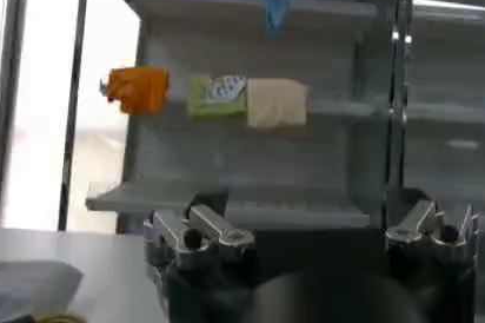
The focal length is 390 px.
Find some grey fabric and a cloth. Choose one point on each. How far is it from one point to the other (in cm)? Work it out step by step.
Grey fabric: pixel (5, 290), depth ≈ 45.5 cm
Cloth: pixel (277, 96), depth ≈ 125.8 cm
Difference in the image plane ≈ 38.3 cm
Depth difference = 125.8 - 45.5 = 80.3 cm
Distance = sqrt(difference in the image plane^2 + depth difference^2) = sqrt(38.3^2 + 80.3^2) = 89.0 cm
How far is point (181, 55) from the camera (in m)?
1.640
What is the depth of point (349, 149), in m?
1.620
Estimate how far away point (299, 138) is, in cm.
161.9
